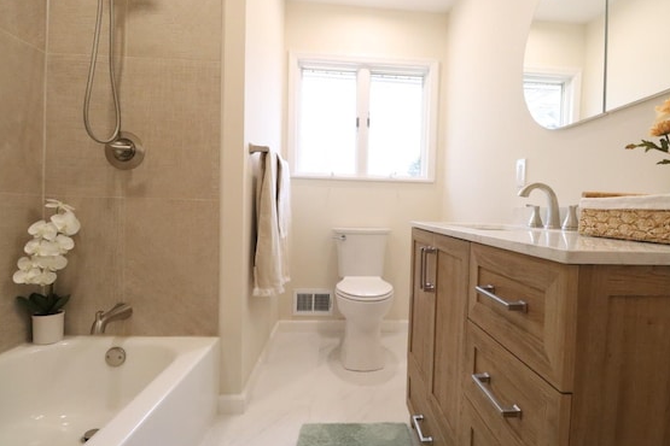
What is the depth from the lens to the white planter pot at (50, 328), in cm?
127.9
